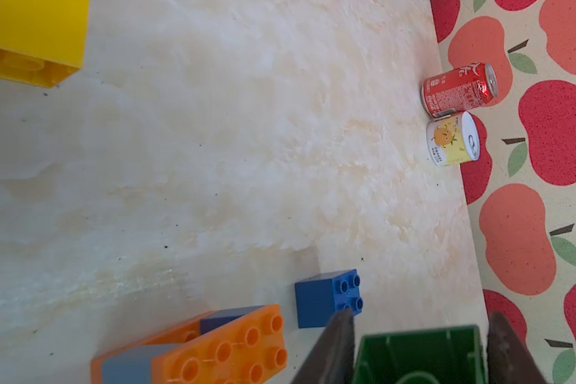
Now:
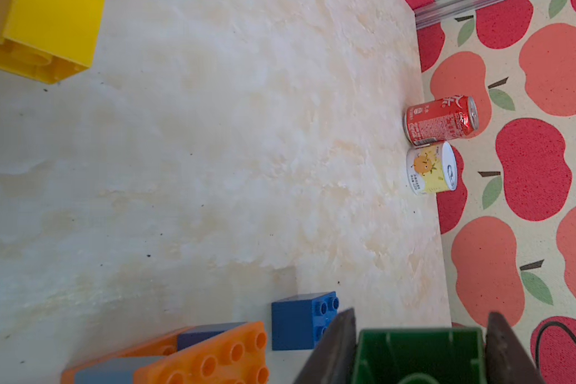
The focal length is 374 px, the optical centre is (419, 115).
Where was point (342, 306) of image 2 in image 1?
[368, 282]
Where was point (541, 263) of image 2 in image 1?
[571, 227]
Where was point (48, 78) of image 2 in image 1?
[45, 82]
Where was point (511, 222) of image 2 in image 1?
[539, 188]
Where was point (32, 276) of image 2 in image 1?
[52, 274]
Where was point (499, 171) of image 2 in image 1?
[524, 137]
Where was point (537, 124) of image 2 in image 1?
[562, 86]
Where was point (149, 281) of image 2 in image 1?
[169, 270]
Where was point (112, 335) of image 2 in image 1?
[137, 324]
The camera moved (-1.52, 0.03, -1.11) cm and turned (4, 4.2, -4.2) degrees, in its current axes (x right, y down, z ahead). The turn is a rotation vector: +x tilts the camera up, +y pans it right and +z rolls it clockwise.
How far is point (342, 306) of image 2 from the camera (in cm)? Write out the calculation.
Same point in image 1: (368, 282)
Lens distortion: small, but non-square pixels can throw off triangulation
Depth ≈ 37.5 cm
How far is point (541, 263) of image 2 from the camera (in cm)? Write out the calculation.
Same point in image 1: (571, 227)
Lens distortion: small, but non-square pixels can throw off triangulation
Depth ≈ 68.5 cm
